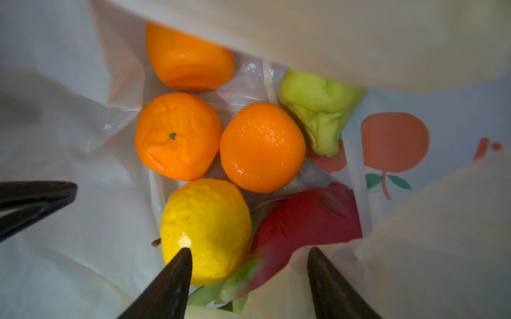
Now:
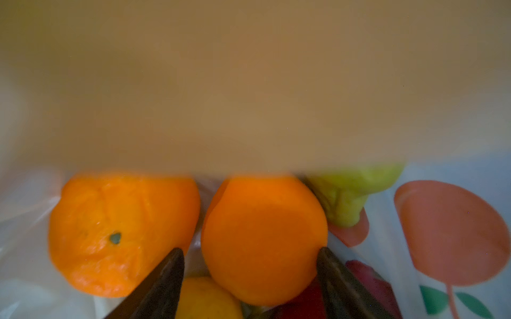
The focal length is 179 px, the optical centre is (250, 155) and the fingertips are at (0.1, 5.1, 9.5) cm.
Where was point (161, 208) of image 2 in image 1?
[199, 125]
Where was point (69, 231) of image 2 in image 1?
[148, 126]
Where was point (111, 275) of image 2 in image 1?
[167, 157]
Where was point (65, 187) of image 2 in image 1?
[148, 103]
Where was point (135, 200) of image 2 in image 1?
[186, 116]
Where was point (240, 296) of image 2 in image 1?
[242, 184]
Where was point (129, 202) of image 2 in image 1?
[183, 116]
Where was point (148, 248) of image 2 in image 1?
[190, 144]
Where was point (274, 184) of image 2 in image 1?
[268, 112]
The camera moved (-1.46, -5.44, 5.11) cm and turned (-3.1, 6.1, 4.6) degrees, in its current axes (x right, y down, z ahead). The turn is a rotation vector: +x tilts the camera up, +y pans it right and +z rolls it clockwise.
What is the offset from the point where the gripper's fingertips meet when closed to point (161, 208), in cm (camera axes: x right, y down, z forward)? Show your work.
In image 1: (199, 125)
Lens distortion: small
With the camera's turn undone = (199, 125) rotated by (3.1, -6.1, -4.6) degrees = (174, 119)
Parallax in y = 119 − 208 = -89 px
Pixels from centre = 119 − 155 = -36 px
Depth = (focal length × move down − pixels from centre × move ahead) / parallax = (179 × (-5.44) − (-36) × 5.11) / (-89) = (-973.76 − (-183.96)) / (-89) = -789.8 / (-89) = 8.9 cm
Right of the camera ≈ -4.4 cm
Down from the camera ≈ 2.4 cm
From the fingertips = (right, down, depth) − fingertips = (-4.4, 2.4, 8.9) − (0.1, 5.1, 9.5) = (-4.5, -2.7, -0.6) cm
Would closing now pinch that exact spot? no
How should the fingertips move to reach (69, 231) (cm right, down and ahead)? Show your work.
In image 1: (148, 126)
Lens distortion: small, but non-square pixels can throw off triangulation
Depth by eye ≈ 8.4 cm
Right of the camera ≈ -8.5 cm
Down from the camera ≈ 3.3 cm
From the fingertips = (right, down, depth) − fingertips = (-8.5, 3.3, 8.4) − (0.1, 5.1, 9.5) = (-8.6, -1.8, -1.1) cm
Would closing now pinch that exact spot? no
